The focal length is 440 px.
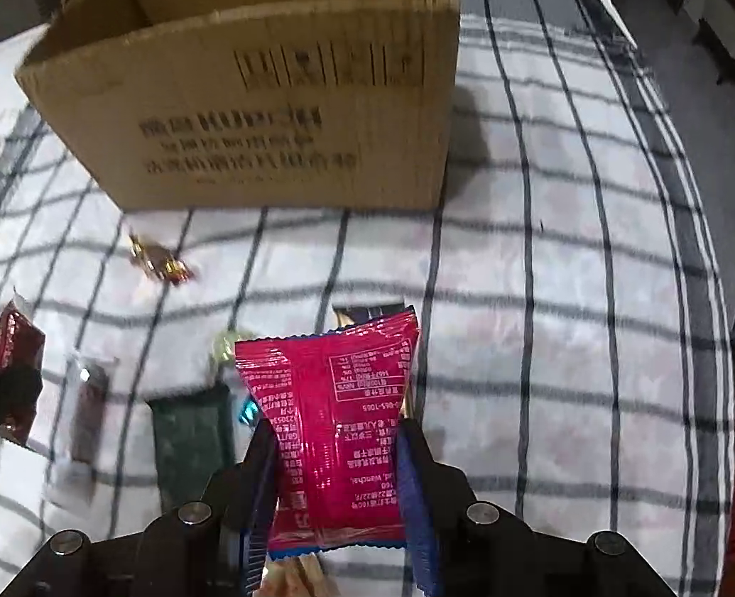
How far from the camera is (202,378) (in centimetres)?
23.2

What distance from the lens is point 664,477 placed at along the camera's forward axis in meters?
0.193

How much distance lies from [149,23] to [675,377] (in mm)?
438

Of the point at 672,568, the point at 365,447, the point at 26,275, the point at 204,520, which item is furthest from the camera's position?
the point at 26,275

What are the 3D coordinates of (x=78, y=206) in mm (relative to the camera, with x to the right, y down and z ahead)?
(-227, -75, 288)

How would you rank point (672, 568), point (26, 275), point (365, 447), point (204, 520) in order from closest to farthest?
point (204, 520) < point (365, 447) < point (672, 568) < point (26, 275)

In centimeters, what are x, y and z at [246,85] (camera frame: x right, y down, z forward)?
(-5.2, -9.5, 17.2)

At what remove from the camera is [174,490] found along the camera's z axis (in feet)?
0.656

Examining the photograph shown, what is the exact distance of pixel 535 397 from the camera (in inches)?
8.61

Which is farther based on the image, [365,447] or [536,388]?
[536,388]

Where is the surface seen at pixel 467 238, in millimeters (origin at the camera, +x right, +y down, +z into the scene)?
(61, -36, 258)

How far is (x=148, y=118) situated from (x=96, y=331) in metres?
0.142

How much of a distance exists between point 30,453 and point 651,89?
22.81 inches

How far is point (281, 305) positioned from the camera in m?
0.247

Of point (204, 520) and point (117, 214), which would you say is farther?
point (117, 214)

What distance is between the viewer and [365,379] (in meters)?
0.114

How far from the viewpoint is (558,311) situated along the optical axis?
0.237 metres

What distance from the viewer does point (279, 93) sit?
0.579 feet

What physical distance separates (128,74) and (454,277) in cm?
20.4

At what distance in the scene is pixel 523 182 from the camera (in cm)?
27.3

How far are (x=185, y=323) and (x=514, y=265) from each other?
198 mm

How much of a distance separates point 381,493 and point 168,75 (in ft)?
0.617

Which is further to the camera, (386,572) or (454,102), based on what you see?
(454,102)
